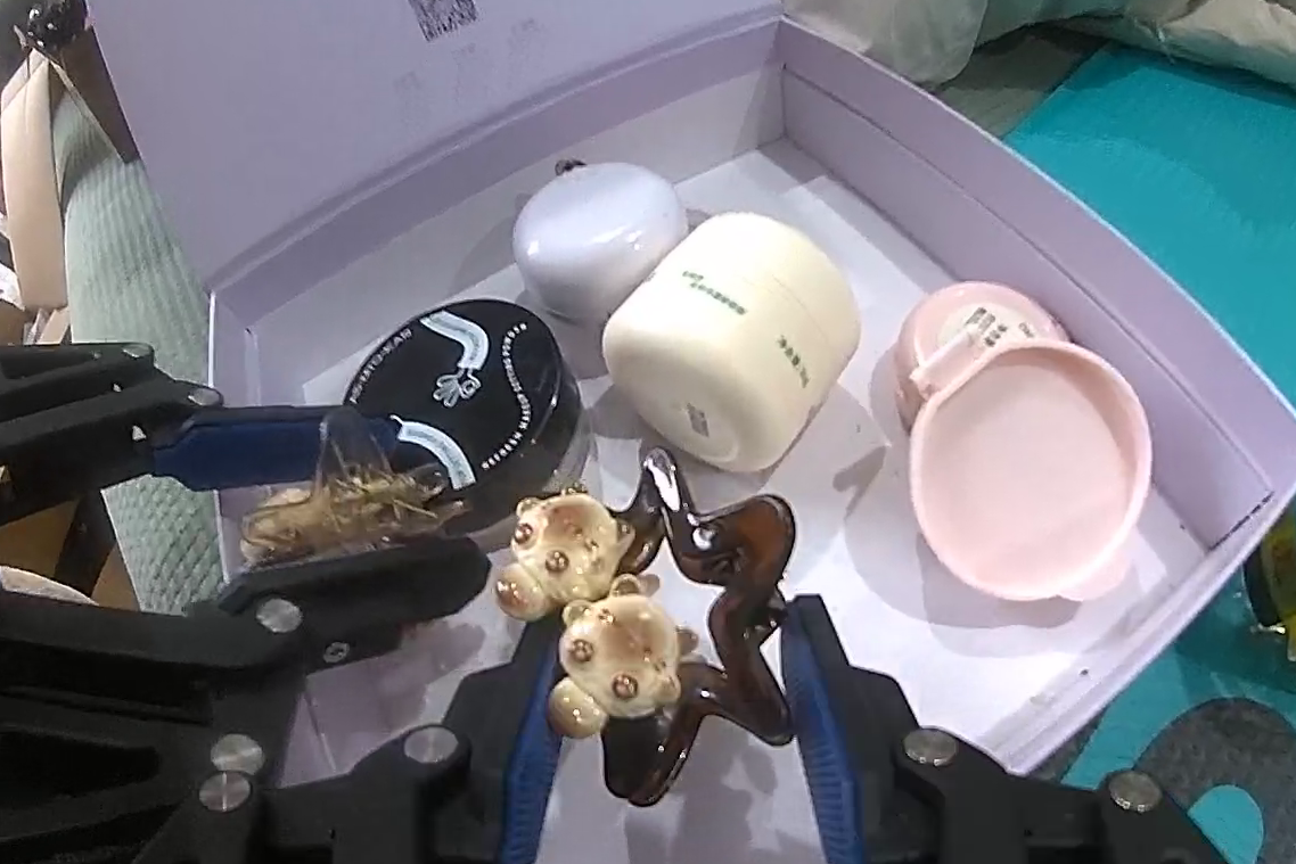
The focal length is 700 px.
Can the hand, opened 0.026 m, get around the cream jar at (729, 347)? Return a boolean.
false

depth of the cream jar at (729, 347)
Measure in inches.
around 6.2 in

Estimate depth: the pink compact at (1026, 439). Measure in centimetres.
around 15.0 cm

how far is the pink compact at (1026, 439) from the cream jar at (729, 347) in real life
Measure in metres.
around 0.073 m

